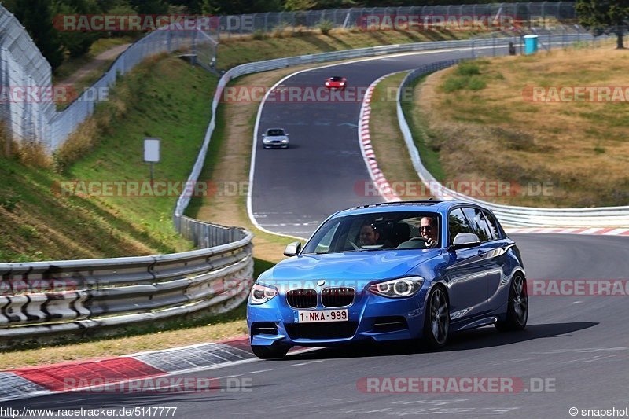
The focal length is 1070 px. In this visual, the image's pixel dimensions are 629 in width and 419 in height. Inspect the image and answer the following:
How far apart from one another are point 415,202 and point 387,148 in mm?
40292

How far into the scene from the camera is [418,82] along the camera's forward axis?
73062mm

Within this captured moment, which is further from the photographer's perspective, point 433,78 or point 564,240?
point 433,78

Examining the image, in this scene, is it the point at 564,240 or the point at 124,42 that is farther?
the point at 124,42

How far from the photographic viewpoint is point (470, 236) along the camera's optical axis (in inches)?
431

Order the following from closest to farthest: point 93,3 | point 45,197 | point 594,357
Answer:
point 594,357 < point 45,197 < point 93,3

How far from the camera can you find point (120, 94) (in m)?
51.8

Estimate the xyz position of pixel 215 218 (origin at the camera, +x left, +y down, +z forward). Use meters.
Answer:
(3.64, 0.32, 39.44)

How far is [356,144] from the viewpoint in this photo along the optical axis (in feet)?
176

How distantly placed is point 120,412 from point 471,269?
4.89m

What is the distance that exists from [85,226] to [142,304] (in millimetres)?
6987

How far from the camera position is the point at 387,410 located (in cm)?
725

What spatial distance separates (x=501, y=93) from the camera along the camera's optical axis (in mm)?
70625

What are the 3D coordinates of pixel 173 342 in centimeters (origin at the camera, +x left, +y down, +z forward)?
(153, 144, 1164)

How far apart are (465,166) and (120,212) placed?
25.2 meters

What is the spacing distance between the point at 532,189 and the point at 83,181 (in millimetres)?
20561

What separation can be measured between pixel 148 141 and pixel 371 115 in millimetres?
26524

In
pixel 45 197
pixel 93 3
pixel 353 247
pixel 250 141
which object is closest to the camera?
pixel 353 247

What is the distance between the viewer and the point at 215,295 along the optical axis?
15828mm

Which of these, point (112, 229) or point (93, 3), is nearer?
point (112, 229)

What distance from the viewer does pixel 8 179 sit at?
63.1 feet

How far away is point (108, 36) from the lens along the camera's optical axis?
76.7 m

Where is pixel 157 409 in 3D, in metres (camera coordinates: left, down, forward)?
(1.12, 1.43, 7.65)
